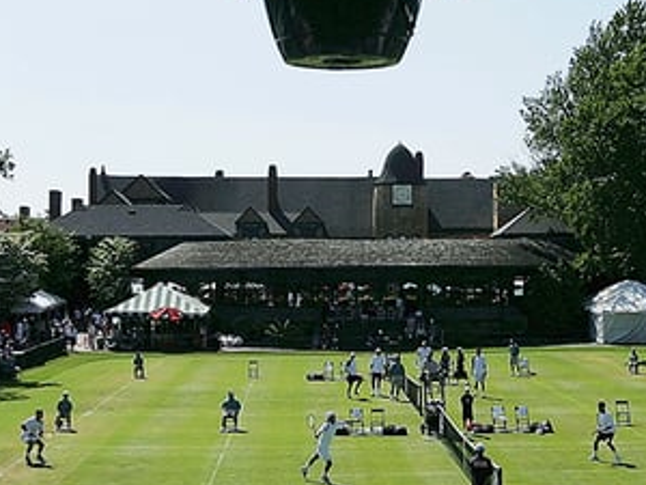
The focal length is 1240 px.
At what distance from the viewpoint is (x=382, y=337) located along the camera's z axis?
52635mm

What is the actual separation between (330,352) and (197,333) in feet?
19.2

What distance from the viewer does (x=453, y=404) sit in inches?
1290

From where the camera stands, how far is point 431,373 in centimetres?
3288

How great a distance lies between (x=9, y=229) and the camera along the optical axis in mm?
70109

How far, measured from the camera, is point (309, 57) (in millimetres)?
3292

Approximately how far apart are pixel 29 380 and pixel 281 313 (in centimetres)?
1777

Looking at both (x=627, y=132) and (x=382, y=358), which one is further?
(x=627, y=132)

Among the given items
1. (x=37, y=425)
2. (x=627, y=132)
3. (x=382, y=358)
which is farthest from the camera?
(x=627, y=132)

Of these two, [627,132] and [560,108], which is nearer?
[627,132]

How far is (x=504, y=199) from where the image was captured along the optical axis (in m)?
66.0

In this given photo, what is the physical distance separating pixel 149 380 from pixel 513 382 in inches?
455

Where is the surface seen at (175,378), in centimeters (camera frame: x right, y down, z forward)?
(-479, 439, 4060)

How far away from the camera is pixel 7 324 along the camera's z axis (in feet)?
205

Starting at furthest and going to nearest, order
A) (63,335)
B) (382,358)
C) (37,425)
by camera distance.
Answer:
(63,335) > (382,358) > (37,425)

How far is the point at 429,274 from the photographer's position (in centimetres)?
5446

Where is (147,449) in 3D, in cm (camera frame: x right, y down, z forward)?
(-366, 430, 2618)

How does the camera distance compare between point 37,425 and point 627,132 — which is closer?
point 37,425

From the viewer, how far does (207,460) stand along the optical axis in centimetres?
2460

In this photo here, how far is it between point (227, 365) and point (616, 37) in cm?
2408

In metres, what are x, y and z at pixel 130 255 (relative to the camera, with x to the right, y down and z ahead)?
(-11.00, 0.71, 70.93)

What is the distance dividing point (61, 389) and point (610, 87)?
2272 cm

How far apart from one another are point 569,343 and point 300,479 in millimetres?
33186
